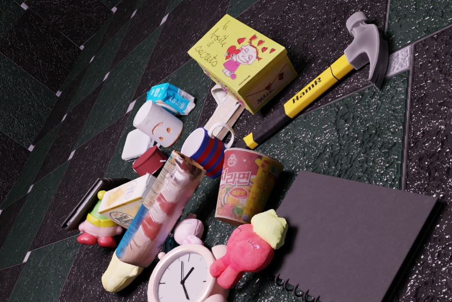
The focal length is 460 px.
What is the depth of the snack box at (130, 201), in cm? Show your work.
Edge pixels: (148, 173), (117, 224)
Physical span ≈ 13.2 cm
Span in the image = √((148 - 117)² + (224 - 173)²) = 60 px
Distance = focal length · physical span / span in the image = 460 · 13.2 / 60 = 101.2 cm
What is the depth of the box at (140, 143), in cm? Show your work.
Edge pixels: (121, 158), (149, 136)
Physical span ≈ 10.2 cm
Span in the image = √((149 - 121)² + (158 - 136)²) = 36 px
Distance = focal length · physical span / span in the image = 460 · 10.2 / 36 = 130.3 cm
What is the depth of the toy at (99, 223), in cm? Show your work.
Edge pixels: (102, 190), (102, 246)
Physical span ≈ 13.9 cm
Span in the image = 246 - 190 = 56 px
Distance = focal length · physical span / span in the image = 460 · 13.9 / 56 = 114.2 cm
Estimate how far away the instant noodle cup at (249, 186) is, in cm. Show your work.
Edge pixels: (256, 151), (231, 224)
Physical span ≈ 12.5 cm
Span in the image = √((256 - 231)² + (224 - 151)²) = 77 px
Distance = focal length · physical span / span in the image = 460 · 12.5 / 77 = 74.7 cm
